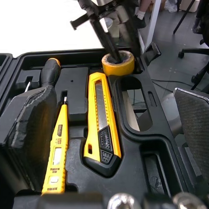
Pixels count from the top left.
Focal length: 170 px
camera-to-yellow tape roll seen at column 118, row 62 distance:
26 centimetres
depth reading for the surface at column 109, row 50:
26 centimetres
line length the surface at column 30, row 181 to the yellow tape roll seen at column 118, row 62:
23 centimetres
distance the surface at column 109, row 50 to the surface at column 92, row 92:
8 centimetres
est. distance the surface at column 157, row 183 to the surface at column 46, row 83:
18 centimetres
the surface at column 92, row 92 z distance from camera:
23 centimetres
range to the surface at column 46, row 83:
24 centimetres
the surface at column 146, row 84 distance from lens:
24 centimetres
